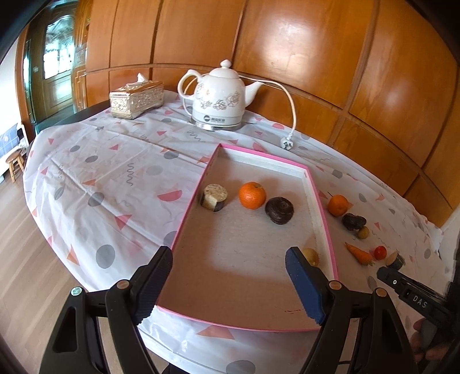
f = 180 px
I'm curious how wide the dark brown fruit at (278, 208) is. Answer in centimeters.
It measures about 4.1 cm.

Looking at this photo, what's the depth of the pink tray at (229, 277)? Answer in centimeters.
About 18.2 cm from the camera.

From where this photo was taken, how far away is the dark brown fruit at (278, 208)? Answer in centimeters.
Estimated at 23.9 cm.

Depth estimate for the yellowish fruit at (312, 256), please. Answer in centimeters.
It's 19.1 cm away.

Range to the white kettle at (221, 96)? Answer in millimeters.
That's 389 mm.

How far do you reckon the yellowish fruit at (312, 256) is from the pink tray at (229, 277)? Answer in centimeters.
Close to 10.3 cm.

